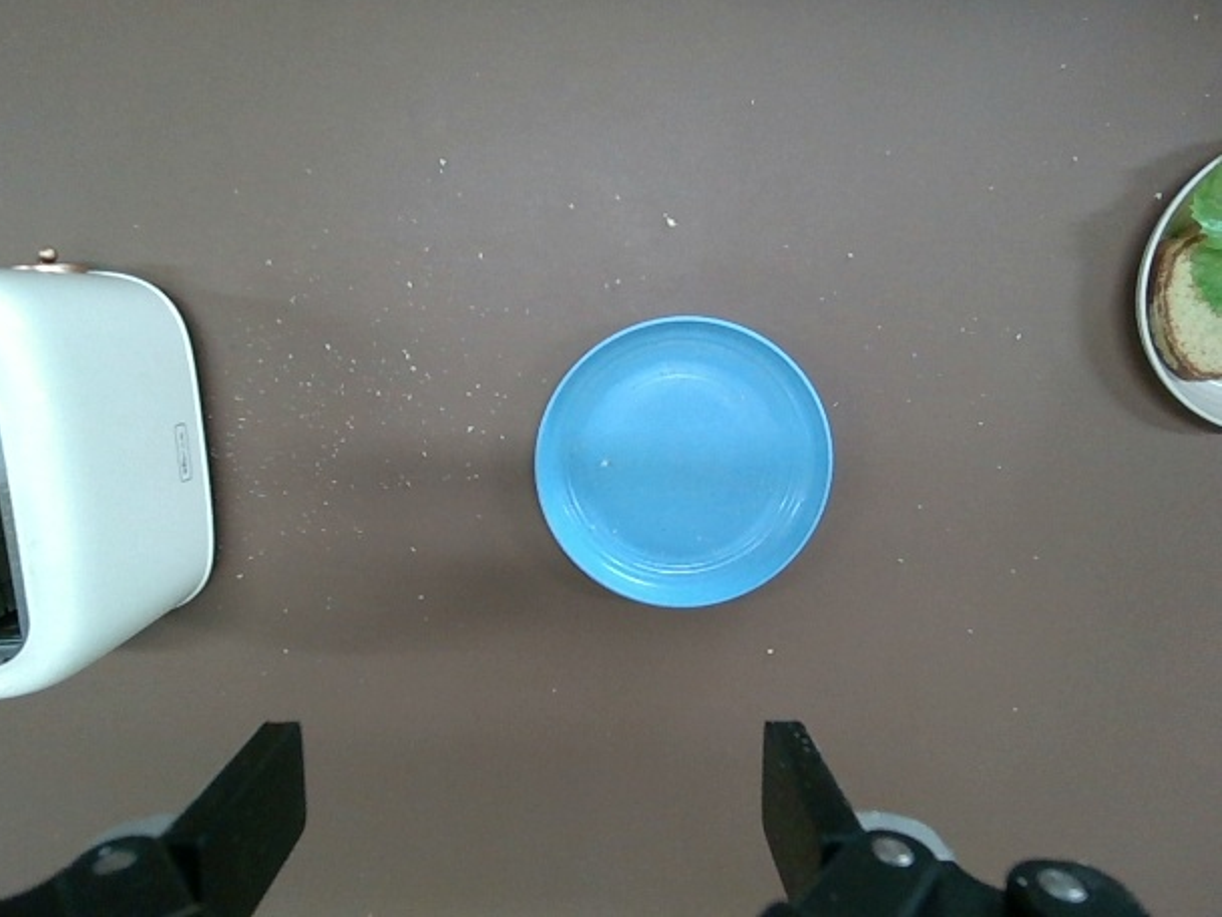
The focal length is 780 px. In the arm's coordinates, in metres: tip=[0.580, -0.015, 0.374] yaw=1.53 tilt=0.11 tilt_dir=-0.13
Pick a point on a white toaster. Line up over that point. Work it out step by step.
White toaster: pixel (71, 459)
Spot straight below the gripper: (575, 429)
Offset right in the image ≈ -0.253 m
Offset up in the image ≈ 0.015 m (measured in the arm's xy plane; from this camera angle, the point appears below the landing spot)
Image right, in the arm's axes = (cos(yaw), sin(yaw)) = (cos(1.53), sin(1.53)) = (0.041, 0.999)
Image up, in the arm's axes = (-sin(yaw), cos(yaw)) = (-0.999, 0.041)
Move = offset right × image right + offset up × image up = -0.253 × (0.041, 0.999) + 0.015 × (-0.999, 0.041) = (-0.025, -0.252) m
Goal = tip + move = (0.580, -0.015) + (-0.025, -0.252) = (0.555, -0.267) m
Length of the move = √((-0.025)² + (-0.252)²) = 0.253 m
Lined up before moving (within 0.02 m)? 0.253 ≥ 0.02, so no
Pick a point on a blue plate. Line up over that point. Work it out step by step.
Blue plate: pixel (684, 453)
Spot straight below the gripper: (575, 429)
Offset right in the image ≈ 0.074 m
Offset up in the image ≈ -0.019 m
Image right, in the arm's axes = (cos(yaw), sin(yaw)) = (cos(1.53), sin(1.53)) = (0.041, 0.999)
Image up, in the arm's axes = (-sin(yaw), cos(yaw)) = (-0.999, 0.041)
Move = offset right × image right + offset up × image up = 0.074 × (0.041, 0.999) + (-0.019) × (-0.999, 0.041) = (0.022, 0.073) m
Goal = tip + move = (0.580, -0.015) + (0.022, 0.073) = (0.602, 0.058) m
Length of the move = √(0.022² + 0.073²) = 0.076 m
Lined up before moving (within 0.02 m)? 0.076 ≥ 0.02, so no
